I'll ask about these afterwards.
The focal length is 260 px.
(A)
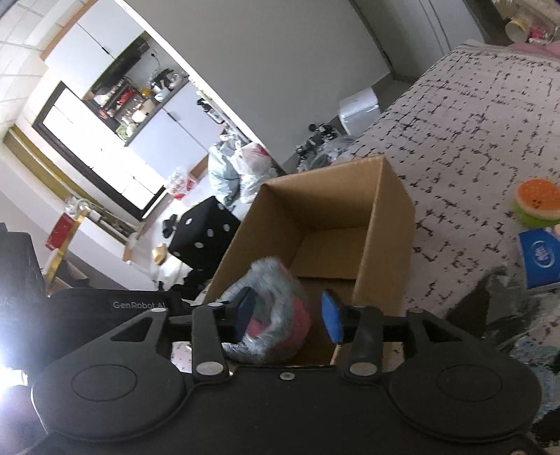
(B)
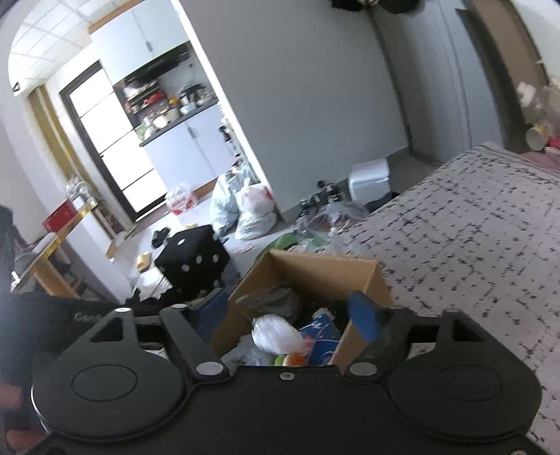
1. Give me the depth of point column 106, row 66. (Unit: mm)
1656
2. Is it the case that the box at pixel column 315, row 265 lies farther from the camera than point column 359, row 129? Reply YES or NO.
NO.
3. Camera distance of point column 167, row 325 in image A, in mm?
80
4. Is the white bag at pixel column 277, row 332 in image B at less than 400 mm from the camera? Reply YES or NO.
YES.
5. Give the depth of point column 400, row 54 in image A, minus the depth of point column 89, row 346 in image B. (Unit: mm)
1041
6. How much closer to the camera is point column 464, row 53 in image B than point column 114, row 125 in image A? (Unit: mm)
1420
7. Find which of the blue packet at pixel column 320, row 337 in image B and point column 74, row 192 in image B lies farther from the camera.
point column 74, row 192 in image B
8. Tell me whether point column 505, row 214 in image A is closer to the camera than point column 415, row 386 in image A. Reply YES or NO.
NO.
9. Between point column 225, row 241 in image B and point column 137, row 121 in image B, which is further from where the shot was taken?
point column 137, row 121 in image B
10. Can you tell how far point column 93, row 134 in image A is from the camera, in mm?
2099
